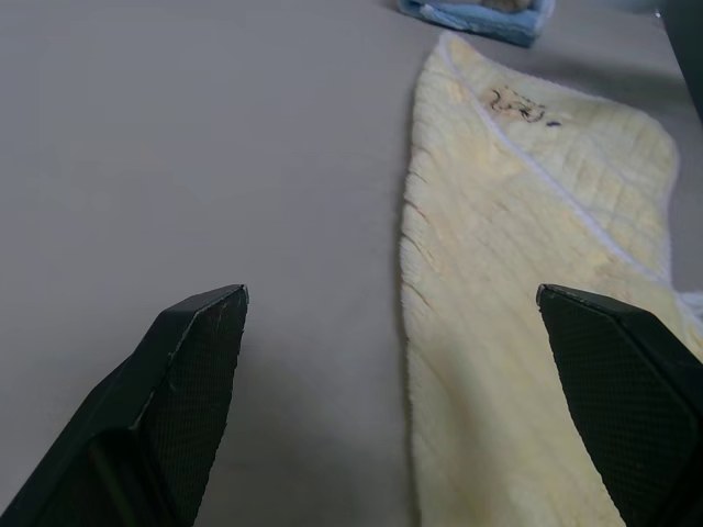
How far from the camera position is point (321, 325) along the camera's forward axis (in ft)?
0.525

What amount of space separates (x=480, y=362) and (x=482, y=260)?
0.185 ft

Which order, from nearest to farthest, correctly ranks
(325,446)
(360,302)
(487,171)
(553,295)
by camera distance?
1. (553,295)
2. (325,446)
3. (360,302)
4. (487,171)

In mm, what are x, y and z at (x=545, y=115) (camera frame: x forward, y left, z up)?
(312, -141, 109)

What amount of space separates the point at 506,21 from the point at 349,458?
495mm

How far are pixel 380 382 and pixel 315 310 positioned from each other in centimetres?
3.7

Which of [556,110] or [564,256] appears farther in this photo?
[556,110]

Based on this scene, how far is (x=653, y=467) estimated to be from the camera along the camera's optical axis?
6.4cm

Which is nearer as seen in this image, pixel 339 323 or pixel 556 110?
pixel 339 323

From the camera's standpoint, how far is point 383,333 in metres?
0.162

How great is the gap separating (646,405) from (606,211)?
0.213 metres

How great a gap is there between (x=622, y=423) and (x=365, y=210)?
0.160 meters

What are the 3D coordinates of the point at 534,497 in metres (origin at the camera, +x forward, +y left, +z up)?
(0.120, -0.051, -0.065)

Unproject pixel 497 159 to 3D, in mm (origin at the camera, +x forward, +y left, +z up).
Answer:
(259, -88, 64)

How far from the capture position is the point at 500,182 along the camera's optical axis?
0.242 m

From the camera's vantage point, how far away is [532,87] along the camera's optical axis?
1.133 feet

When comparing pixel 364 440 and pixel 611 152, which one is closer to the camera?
pixel 364 440

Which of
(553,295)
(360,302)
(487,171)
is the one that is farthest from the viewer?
(487,171)

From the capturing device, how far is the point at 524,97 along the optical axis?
13.01 inches

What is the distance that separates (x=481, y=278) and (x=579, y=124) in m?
0.199

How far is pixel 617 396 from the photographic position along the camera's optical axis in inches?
2.84

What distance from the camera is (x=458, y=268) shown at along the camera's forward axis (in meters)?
0.184

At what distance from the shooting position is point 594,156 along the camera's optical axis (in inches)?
11.08
